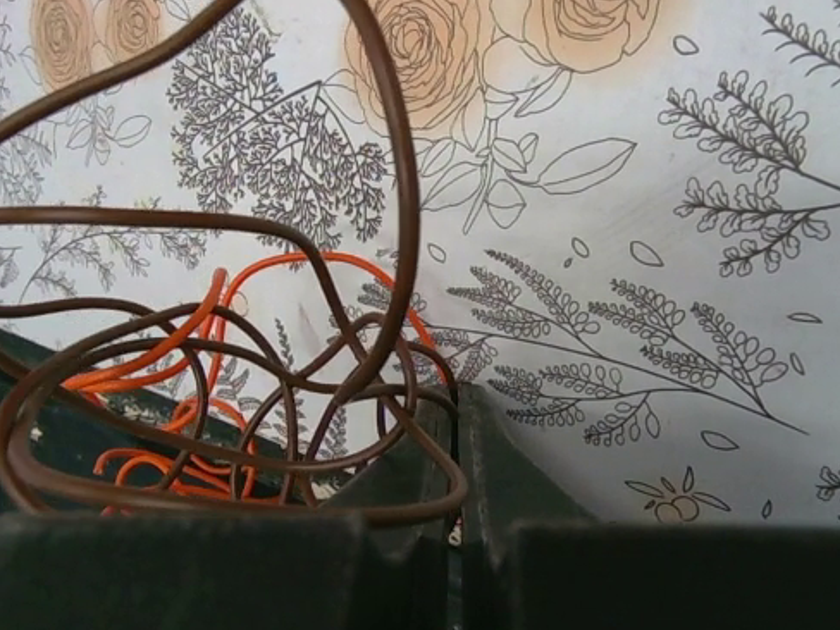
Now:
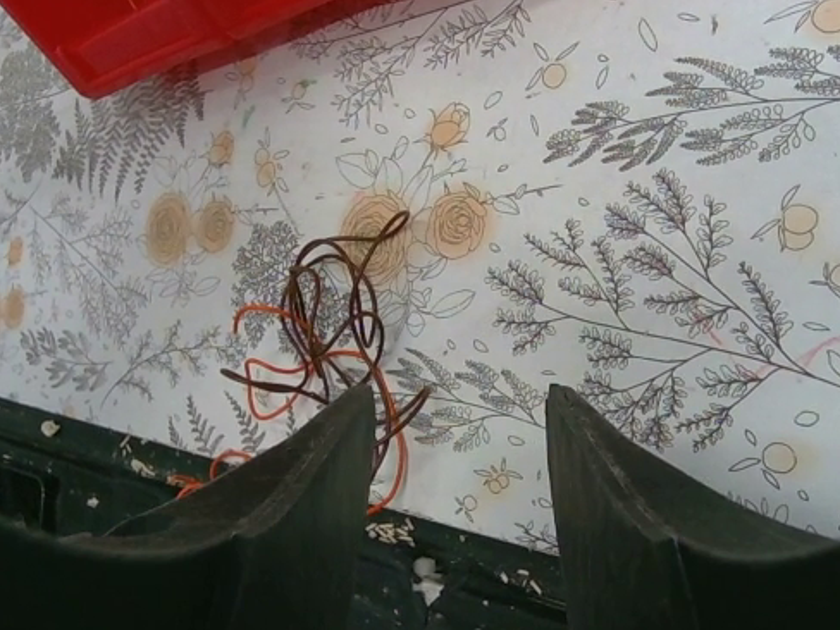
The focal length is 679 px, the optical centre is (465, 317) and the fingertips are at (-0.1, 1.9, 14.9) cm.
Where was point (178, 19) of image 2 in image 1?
out of view
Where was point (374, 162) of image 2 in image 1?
out of view
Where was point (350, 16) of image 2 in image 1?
out of view
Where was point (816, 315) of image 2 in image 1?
out of view
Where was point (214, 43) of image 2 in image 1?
out of view
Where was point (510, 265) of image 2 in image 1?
[723, 85]
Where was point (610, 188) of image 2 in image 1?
out of view
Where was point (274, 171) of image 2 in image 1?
out of view
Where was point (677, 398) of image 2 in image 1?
out of view
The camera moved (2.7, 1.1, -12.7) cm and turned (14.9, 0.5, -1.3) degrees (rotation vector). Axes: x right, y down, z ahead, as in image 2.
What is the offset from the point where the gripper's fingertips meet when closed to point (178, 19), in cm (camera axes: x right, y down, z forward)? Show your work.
In image 1: out of view, so can't triangulate
Estimated depth ≈ 30.2 cm
Right of the camera ≈ -12.9 cm
Down from the camera ≈ -13.4 cm
Offset = (right, down, depth) - fingertips = (-12.9, -13.4, 30.2) - (-0.1, 1.9, 14.9) = (-12.8, -15.3, 15.3) cm
Between the fingers? no
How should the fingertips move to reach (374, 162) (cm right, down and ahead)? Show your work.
In image 1: out of view, so can't triangulate
Estimated depth ≈ 28.6 cm
Right of the camera = (x - centre x) × depth / focal length = (374 - 465) × 28.6 / 679 = -3.8 cm
Down from the camera = (y - centre y) × depth / focal length = (162 - 317) × 28.6 / 679 = -6.5 cm
Offset = (right, down, depth) - fingertips = (-3.8, -6.5, 28.6) - (-0.1, 1.9, 14.9) = (-3.7, -8.4, 13.7) cm
Between the fingers? no
